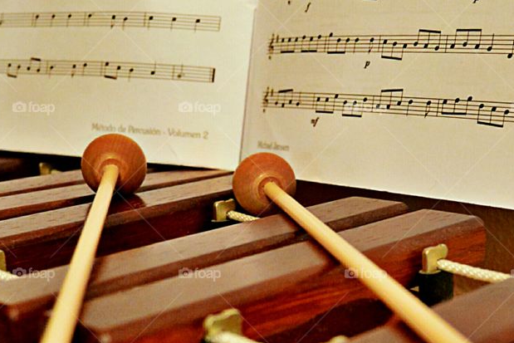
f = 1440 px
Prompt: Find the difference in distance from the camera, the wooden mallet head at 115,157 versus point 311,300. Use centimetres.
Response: Approx. 11.2 centimetres.

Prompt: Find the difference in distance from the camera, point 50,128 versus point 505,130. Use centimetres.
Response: Approx. 12.3 centimetres.

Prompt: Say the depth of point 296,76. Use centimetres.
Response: Approx. 71.4 centimetres.

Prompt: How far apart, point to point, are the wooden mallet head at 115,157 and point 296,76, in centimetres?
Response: Approx. 12.9 centimetres.

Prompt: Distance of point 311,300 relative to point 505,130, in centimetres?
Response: Approx. 17.2 centimetres.

